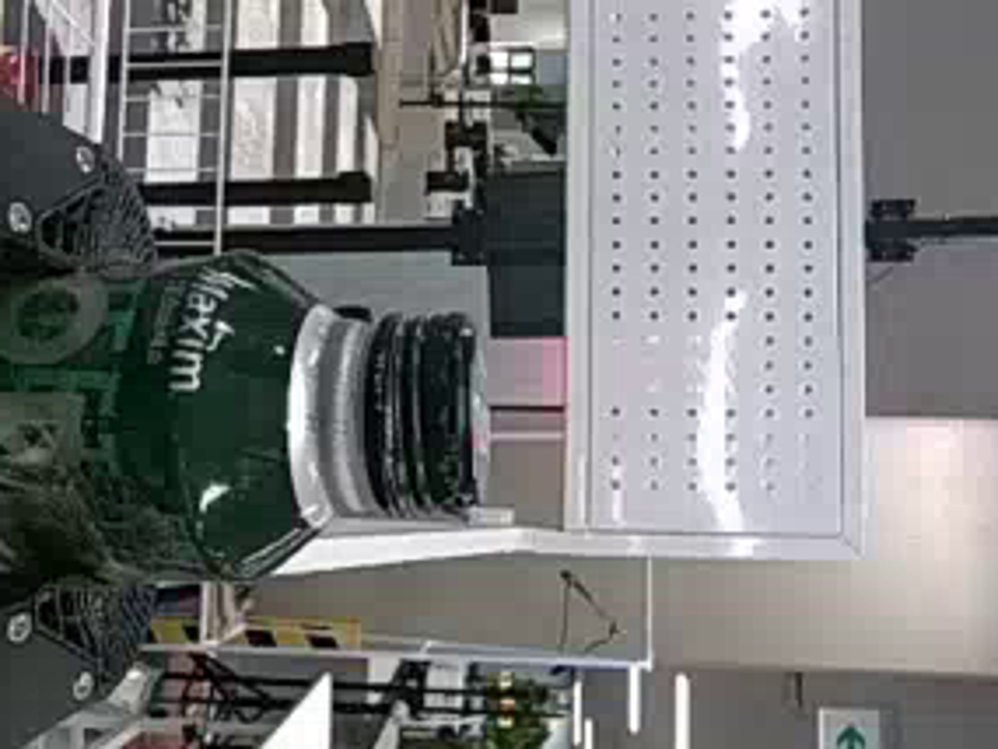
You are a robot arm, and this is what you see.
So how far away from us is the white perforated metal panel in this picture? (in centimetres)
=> ~50.2cm
